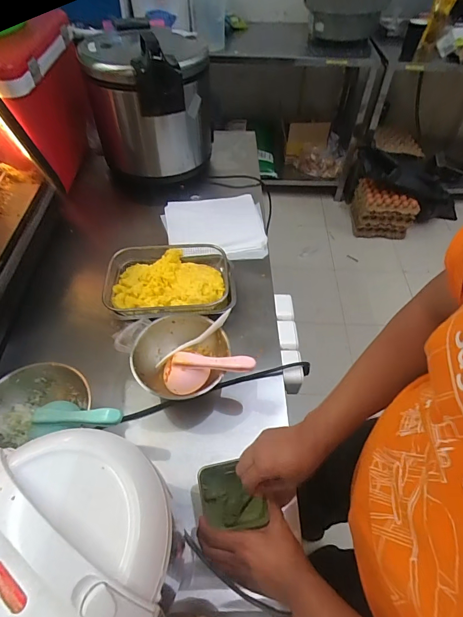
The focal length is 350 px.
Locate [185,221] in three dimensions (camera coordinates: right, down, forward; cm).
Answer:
(-13.8, -26.0, 105.4)

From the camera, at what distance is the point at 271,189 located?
2362 mm

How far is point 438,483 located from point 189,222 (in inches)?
36.52

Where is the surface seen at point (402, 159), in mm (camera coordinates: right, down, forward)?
(1057, -922, 2171)

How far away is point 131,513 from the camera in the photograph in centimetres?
40.0

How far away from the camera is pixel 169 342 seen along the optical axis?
0.762 metres

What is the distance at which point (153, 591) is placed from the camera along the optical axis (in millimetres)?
367

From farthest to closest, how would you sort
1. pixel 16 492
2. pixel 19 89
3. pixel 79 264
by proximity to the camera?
pixel 79 264
pixel 19 89
pixel 16 492

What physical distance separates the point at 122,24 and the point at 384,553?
4.537 feet

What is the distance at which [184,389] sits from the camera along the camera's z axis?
706mm

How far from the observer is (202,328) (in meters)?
0.774

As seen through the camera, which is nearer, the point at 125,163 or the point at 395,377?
the point at 395,377

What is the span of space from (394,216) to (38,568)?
2276 mm

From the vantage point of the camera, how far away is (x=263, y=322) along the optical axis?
0.846 meters

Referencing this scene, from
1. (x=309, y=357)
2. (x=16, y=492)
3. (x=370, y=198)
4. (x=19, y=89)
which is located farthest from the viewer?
(x=370, y=198)

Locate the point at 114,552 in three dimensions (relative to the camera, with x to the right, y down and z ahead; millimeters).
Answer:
(-124, 258, 371)

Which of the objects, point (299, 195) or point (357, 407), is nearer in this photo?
point (357, 407)

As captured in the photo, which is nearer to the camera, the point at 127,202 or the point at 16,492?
the point at 16,492

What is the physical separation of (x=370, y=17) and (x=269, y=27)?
0.623 meters

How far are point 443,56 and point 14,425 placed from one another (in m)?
2.700

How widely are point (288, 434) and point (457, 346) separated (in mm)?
322

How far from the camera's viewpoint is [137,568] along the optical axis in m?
0.368

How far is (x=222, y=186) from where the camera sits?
1.227 meters
